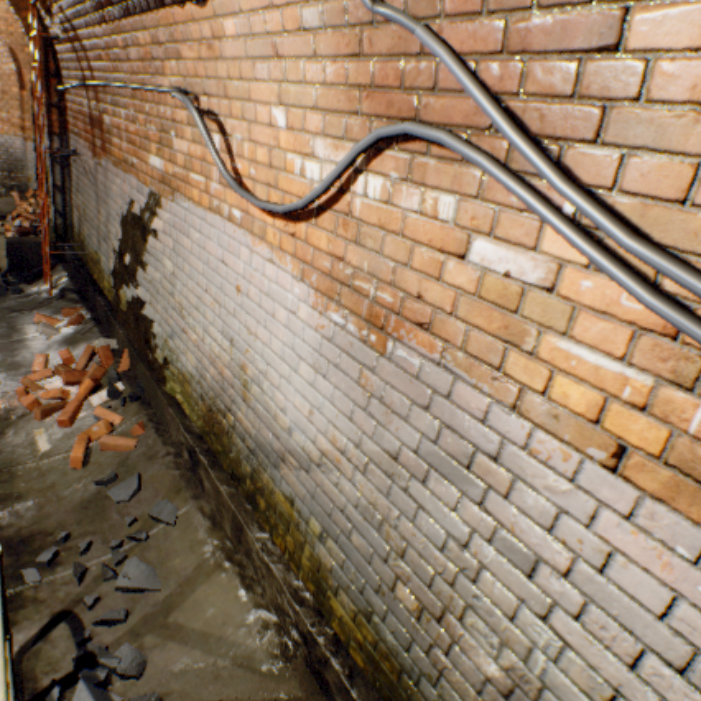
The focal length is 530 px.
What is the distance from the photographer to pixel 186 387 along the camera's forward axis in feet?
13.3

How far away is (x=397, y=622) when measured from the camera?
86.7 inches

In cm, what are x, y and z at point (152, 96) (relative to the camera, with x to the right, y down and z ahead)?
(-150, -191, 384)

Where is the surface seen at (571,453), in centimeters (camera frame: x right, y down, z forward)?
(59, 28, 151)

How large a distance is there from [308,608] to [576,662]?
1.48 meters

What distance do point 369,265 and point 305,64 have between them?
2.88 ft

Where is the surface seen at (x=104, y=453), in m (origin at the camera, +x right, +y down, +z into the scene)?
(-2.04, 0.85, 4.11)

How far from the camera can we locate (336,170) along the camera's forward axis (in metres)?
2.02

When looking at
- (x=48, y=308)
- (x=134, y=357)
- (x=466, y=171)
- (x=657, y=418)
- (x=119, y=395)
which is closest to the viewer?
(x=657, y=418)

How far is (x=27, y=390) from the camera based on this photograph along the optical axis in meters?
4.74

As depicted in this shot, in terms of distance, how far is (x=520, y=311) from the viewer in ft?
5.16

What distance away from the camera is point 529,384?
62.4 inches

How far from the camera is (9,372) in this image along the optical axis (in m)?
5.15

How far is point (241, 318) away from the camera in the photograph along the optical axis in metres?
3.11

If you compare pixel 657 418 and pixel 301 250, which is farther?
pixel 301 250

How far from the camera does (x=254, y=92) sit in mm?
2576

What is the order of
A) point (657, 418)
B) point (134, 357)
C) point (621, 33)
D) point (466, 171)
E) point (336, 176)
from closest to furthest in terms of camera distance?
1. point (621, 33)
2. point (657, 418)
3. point (466, 171)
4. point (336, 176)
5. point (134, 357)

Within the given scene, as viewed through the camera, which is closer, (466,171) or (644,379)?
(644,379)

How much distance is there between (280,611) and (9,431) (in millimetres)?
3090

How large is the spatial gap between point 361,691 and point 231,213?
2548 mm

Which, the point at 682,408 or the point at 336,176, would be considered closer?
the point at 682,408

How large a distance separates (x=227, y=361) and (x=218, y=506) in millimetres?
990

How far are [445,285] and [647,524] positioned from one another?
86cm
